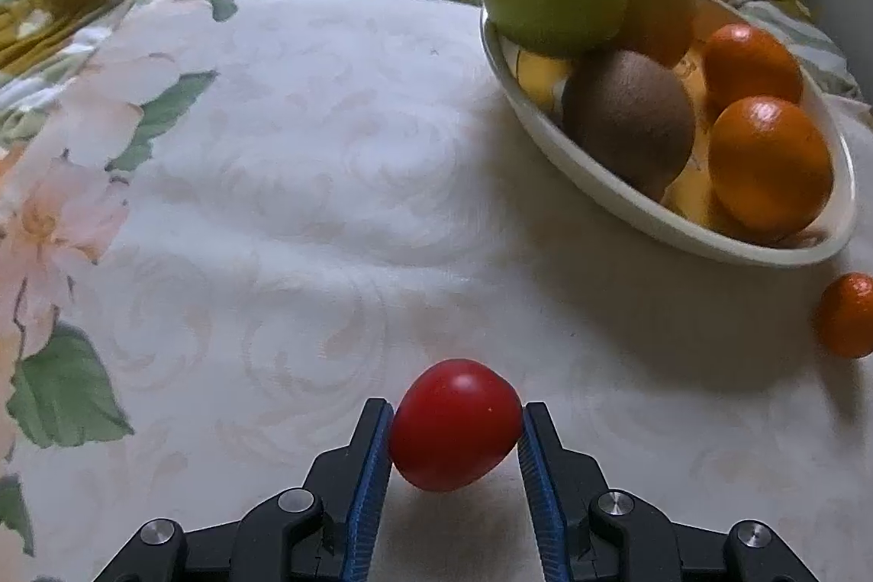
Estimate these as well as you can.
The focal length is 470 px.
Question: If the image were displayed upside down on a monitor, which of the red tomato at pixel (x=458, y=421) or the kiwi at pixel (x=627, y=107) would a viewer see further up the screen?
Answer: the red tomato

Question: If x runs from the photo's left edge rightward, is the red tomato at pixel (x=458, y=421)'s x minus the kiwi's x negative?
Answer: yes

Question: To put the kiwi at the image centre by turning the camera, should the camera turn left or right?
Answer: right

